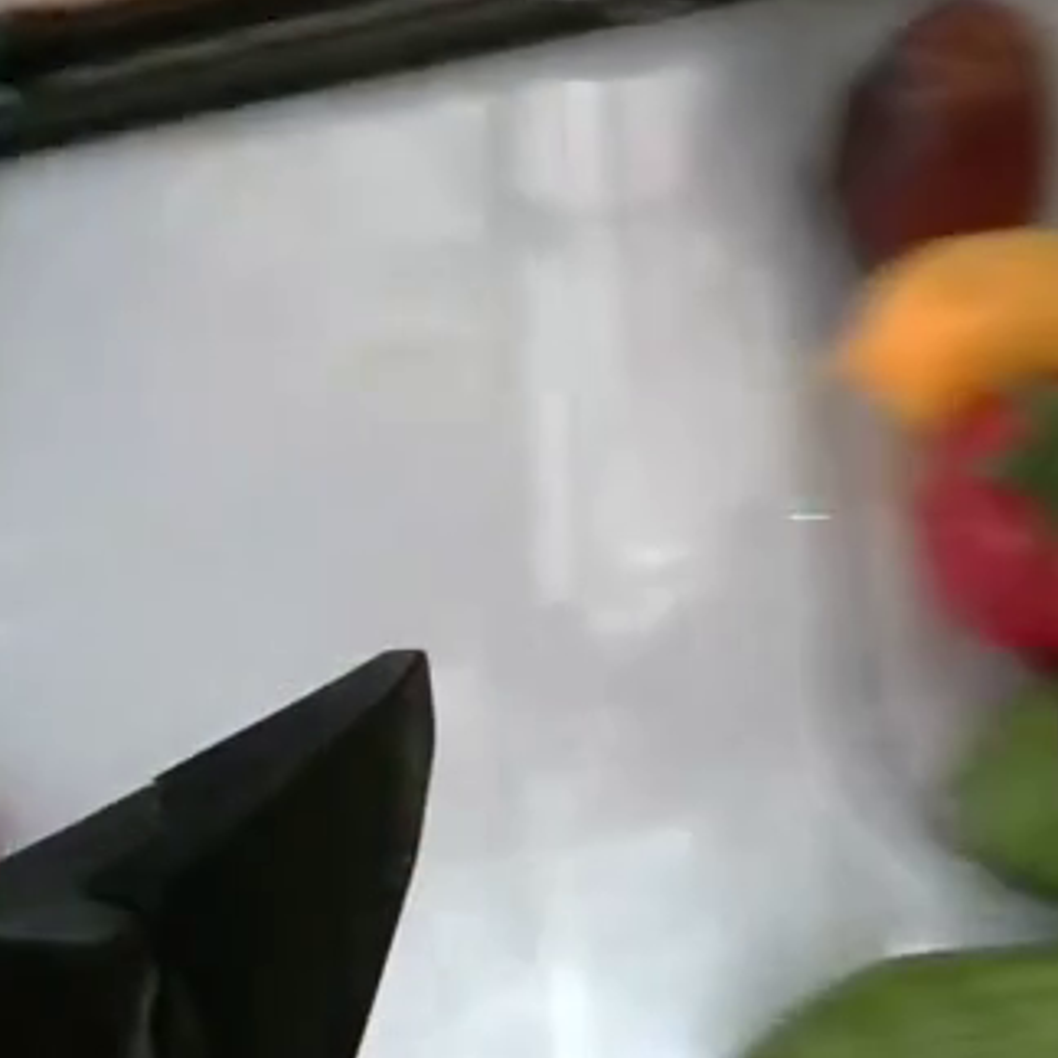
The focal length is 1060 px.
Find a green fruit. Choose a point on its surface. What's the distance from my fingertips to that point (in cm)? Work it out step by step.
Where the fingertips would meet: at (748, 705), depth: about 11.0 cm
Green fruit: at (1013, 791), depth: about 20.7 cm
Forward = object depth - fingertip depth = 20.7 - 11.0 = 9.7 cm
Right of the fingertips: about 6.1 cm
Down from the fingertips: about 3.4 cm
Straight-line distance = sqrt(forward^2 + right^2 + down^2) = sqrt(9.7^2 + 6.1^2 + 3.4^2) = 12.0 cm
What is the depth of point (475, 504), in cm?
30.8
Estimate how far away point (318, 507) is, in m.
0.318
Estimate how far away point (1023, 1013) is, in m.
0.180
